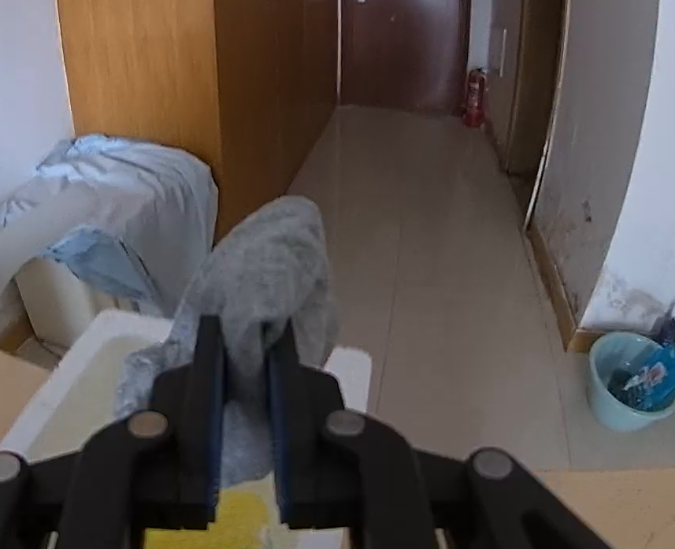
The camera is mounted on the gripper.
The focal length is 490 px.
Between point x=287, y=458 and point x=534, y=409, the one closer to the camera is point x=287, y=458.
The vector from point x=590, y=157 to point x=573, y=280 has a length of 43 centimeters.
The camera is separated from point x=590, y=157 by 152 centimeters.
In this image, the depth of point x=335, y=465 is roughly 8 centimeters.
